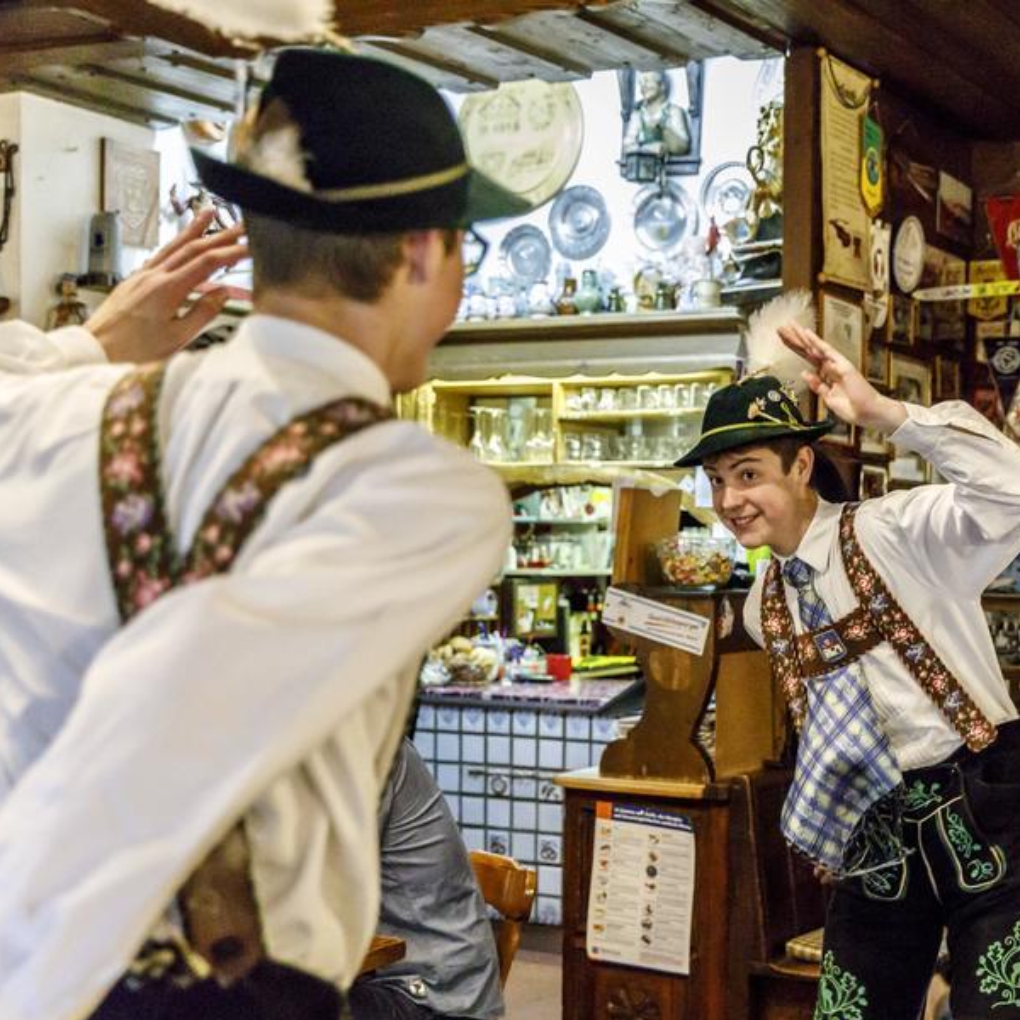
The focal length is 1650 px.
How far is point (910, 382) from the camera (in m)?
5.844
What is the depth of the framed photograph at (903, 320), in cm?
579.3
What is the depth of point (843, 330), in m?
5.348
